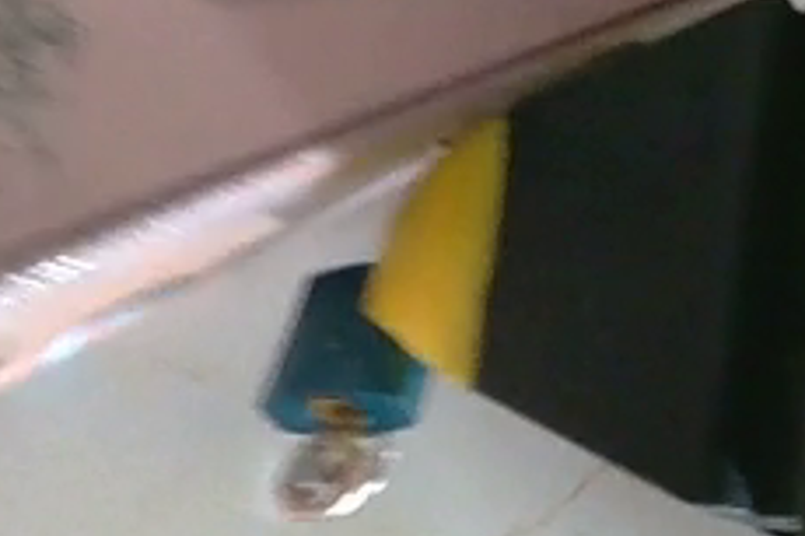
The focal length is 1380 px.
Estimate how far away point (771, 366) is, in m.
0.150
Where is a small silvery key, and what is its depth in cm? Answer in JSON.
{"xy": [344, 394], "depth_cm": 18.2}
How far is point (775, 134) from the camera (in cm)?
15.3
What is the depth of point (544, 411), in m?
0.159
